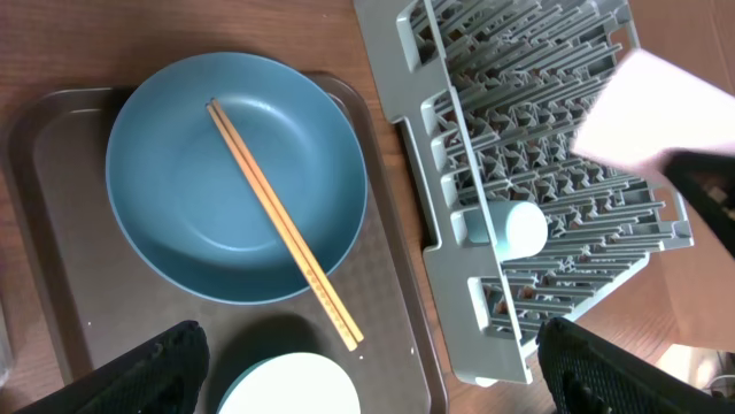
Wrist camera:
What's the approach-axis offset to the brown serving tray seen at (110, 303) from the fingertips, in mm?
~143 mm

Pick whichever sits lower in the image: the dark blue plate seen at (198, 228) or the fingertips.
the fingertips

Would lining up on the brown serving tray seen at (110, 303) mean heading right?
no

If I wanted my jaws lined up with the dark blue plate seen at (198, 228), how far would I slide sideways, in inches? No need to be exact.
left 6 in

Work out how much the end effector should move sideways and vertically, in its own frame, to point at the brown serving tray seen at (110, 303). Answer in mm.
left 191 mm, down 111 mm

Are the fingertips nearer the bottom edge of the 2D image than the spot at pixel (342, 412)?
no

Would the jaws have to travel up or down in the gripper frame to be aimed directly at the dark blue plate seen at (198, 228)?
down

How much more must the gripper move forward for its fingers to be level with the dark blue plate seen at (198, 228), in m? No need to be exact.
~0.20 m

